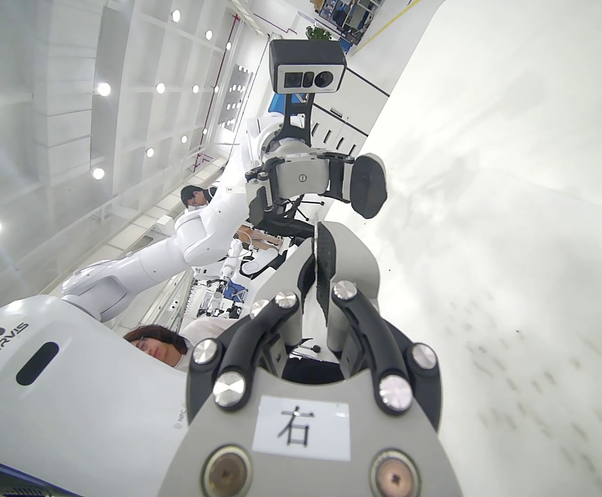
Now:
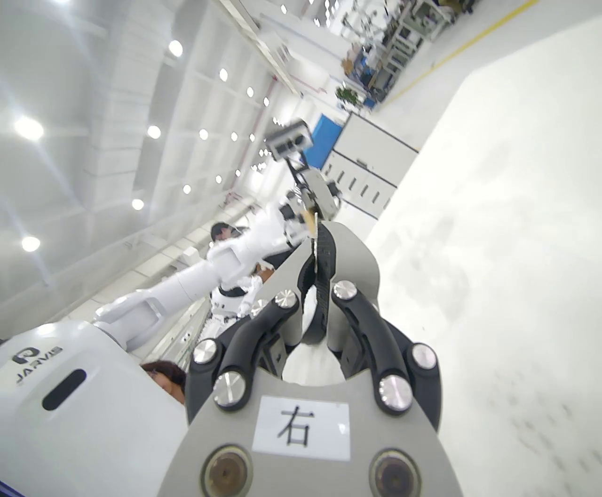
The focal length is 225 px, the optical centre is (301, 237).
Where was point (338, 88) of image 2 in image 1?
[309, 28]
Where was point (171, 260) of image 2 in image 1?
[145, 231]
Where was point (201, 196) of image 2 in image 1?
[167, 159]
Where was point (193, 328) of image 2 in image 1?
[180, 296]
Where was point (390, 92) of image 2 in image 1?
[365, 32]
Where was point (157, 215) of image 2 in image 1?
[121, 183]
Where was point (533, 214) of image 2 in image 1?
[495, 145]
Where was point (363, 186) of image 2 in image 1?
[339, 138]
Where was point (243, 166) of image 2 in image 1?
[210, 123]
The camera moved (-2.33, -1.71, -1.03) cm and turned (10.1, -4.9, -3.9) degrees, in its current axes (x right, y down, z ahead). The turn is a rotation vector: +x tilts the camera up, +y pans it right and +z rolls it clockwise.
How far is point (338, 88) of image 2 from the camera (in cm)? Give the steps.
In image 1: (309, 28)
Lens distortion: too large to triangulate
Depth by eye: about 540.8 cm
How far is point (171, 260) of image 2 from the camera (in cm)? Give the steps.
In image 1: (145, 231)
Lens distortion: too large to triangulate
Depth by eye: about 479.9 cm
